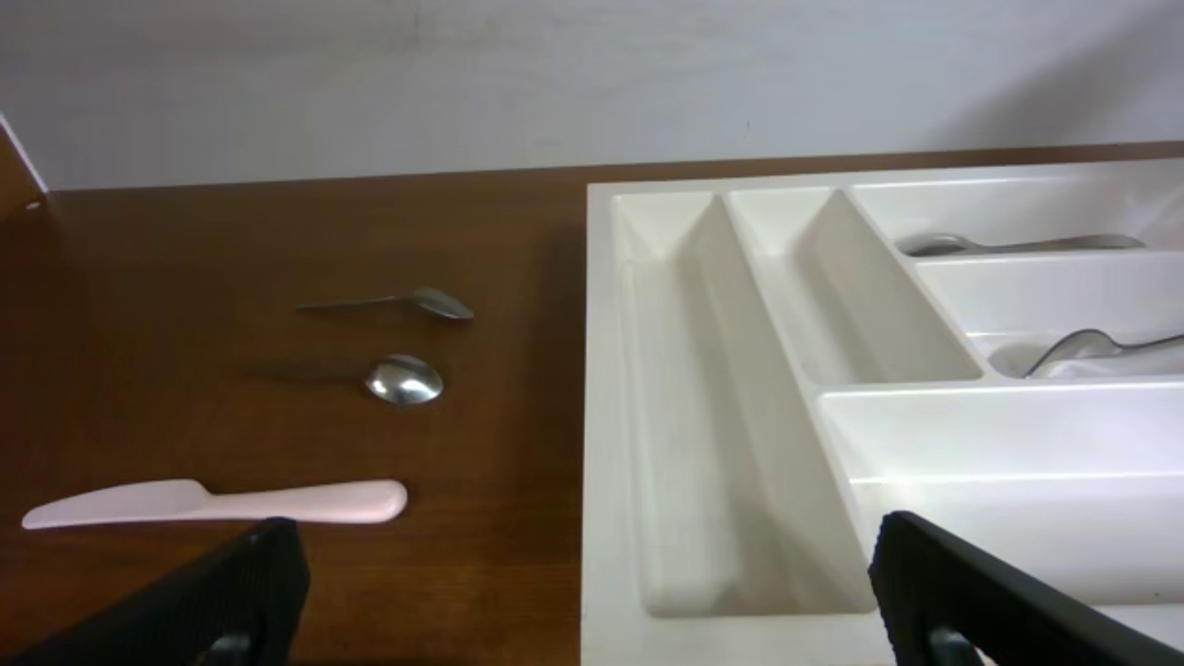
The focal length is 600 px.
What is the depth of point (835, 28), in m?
0.506
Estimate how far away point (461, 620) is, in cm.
23.1
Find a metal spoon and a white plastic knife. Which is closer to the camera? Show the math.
Metal spoon: pixel (1086, 343), depth ≈ 34.0 cm
White plastic knife: pixel (158, 500), depth ≈ 27.9 cm
Comparison: 27.9 < 34.0
Closer: white plastic knife
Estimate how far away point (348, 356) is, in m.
0.364
